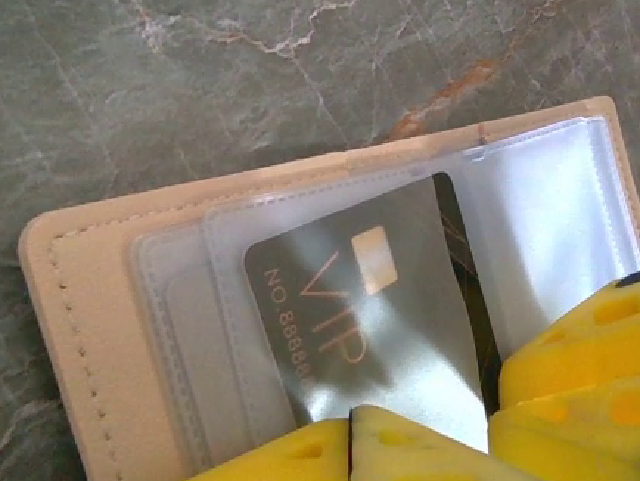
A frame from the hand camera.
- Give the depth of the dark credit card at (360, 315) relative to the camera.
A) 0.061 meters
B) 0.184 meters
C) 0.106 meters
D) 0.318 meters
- C
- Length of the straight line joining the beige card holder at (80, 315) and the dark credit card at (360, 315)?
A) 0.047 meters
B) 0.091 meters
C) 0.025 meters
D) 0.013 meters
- A
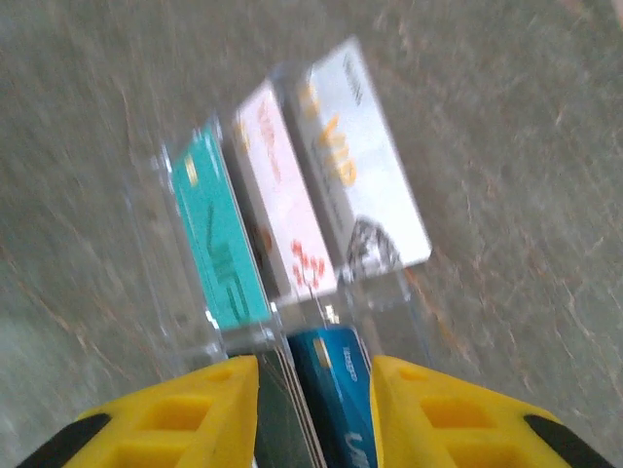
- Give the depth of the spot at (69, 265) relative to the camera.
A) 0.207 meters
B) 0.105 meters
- A
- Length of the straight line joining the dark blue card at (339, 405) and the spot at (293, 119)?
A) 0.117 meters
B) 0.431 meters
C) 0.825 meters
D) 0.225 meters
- A
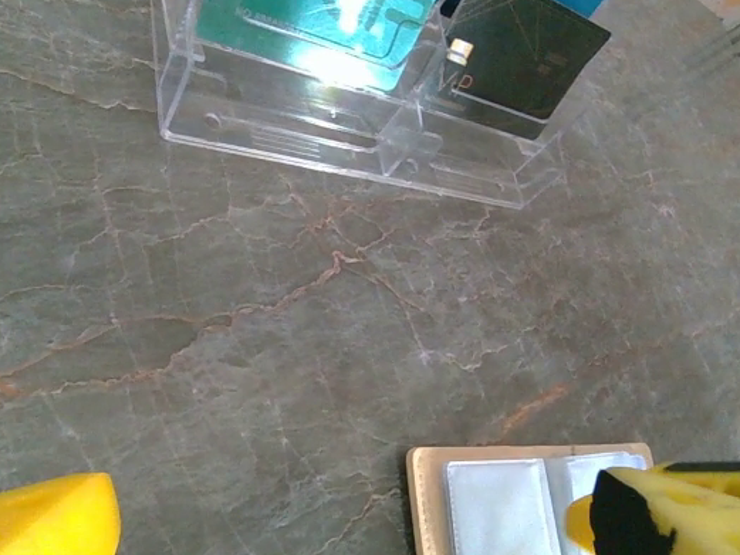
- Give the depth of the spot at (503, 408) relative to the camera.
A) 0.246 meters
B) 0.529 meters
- A
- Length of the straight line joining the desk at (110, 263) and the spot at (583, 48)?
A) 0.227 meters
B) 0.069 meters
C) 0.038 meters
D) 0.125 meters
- A
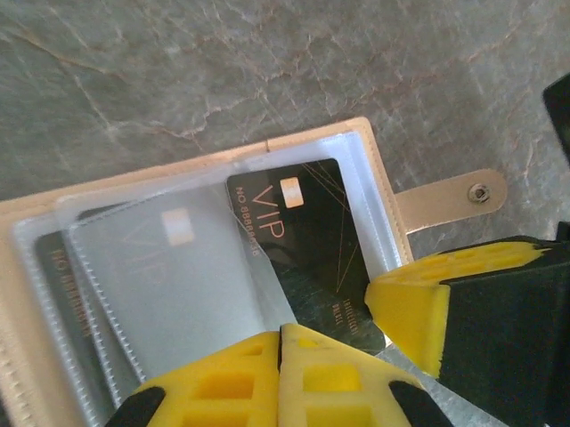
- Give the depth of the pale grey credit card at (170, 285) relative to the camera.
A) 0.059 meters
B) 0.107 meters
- B
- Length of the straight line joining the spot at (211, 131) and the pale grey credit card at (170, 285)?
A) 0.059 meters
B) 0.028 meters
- A
